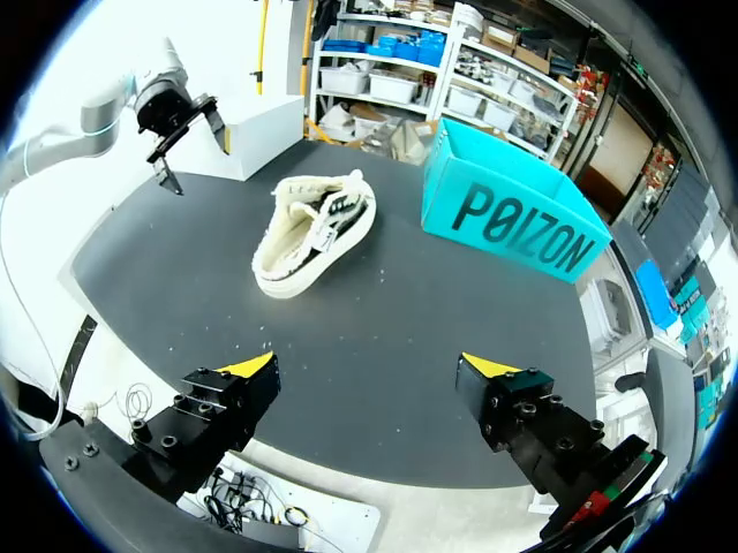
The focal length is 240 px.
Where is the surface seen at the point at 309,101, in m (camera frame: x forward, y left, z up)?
(1.963, 0.612, 1.739)

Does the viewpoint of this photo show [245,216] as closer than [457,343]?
No

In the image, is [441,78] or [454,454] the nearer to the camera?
[454,454]

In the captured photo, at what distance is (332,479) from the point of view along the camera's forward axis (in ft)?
0.606

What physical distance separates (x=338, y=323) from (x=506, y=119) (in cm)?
220.5

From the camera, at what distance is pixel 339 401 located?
24.0 centimetres

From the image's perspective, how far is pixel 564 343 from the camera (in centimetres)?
32.4

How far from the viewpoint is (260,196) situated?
0.440 m

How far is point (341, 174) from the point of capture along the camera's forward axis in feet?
1.734

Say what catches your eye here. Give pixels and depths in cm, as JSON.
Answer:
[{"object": "sneaker", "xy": [314, 225], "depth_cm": 29.1}]

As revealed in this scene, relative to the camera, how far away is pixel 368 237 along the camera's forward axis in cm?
40.3

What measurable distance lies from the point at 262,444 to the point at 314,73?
8.672ft

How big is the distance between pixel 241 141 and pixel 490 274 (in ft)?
1.823

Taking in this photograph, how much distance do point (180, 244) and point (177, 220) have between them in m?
0.084

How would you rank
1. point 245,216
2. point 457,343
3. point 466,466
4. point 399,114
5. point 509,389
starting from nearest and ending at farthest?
point 509,389 → point 466,466 → point 457,343 → point 245,216 → point 399,114

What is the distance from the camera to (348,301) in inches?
12.69

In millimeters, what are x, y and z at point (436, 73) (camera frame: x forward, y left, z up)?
(1526, -575, 1747)

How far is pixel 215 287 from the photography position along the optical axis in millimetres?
299
